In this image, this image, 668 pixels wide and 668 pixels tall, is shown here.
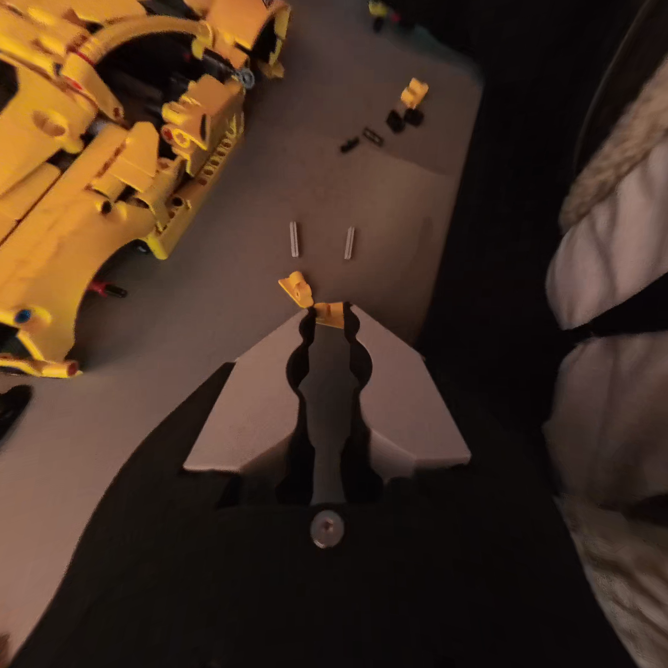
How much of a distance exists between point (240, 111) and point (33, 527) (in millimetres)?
225

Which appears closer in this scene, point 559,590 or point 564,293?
point 559,590

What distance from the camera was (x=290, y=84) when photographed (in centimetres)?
20.8

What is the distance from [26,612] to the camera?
0.107 metres

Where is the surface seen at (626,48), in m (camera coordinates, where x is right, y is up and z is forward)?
(0.140, 0.137, 0.134)

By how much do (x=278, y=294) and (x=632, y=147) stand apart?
0.635 feet

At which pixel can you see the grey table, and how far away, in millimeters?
(223, 252), 163 millimeters

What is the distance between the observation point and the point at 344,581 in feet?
0.143

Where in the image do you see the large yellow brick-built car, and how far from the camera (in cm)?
[108, 162], 11.1 cm

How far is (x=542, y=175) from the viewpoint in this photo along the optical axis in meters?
0.228

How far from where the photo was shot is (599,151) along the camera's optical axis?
15.2cm

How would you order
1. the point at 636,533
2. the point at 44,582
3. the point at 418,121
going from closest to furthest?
the point at 636,533 → the point at 44,582 → the point at 418,121

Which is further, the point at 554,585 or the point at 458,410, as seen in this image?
the point at 458,410

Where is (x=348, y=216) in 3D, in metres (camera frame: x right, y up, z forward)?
(0.010, 0.080, 0.192)

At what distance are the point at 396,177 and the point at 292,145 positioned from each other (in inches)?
3.12

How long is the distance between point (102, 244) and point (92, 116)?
0.048 m

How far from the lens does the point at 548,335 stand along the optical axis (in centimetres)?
18.5

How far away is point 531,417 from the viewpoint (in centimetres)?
16.4

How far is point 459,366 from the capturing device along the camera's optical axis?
16.3cm
